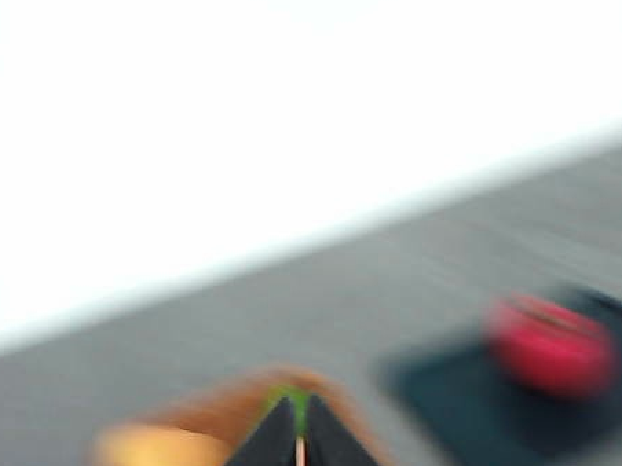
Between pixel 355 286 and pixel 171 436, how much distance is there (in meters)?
0.342

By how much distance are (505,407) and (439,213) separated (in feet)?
1.222

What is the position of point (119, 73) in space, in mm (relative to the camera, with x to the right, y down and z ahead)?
(-204, -169, 672)

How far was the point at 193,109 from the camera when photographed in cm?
72.0

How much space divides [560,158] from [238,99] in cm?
52.6

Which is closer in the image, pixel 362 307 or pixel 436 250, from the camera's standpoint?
pixel 362 307

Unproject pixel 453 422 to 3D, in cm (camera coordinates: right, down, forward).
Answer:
(12.4, 16.5, 53.9)

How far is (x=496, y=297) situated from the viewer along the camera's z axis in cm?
69.6

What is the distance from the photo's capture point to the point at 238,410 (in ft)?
1.706

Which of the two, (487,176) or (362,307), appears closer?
(362,307)

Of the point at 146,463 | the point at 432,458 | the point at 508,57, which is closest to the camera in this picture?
the point at 146,463

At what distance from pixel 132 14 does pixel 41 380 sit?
397mm

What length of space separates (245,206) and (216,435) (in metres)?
0.346

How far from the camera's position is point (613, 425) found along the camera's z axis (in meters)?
0.516

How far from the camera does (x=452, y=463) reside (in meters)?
0.501

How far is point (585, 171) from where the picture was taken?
936 millimetres

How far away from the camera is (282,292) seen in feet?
2.461

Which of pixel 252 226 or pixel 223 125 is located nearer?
pixel 223 125

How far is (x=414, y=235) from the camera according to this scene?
0.832 metres

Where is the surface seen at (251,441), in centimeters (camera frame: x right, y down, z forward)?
(-1.0, 3.4, 10.1)

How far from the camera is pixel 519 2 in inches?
34.21

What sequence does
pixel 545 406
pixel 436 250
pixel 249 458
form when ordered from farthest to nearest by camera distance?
pixel 436 250
pixel 545 406
pixel 249 458

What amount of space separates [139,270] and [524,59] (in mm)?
608
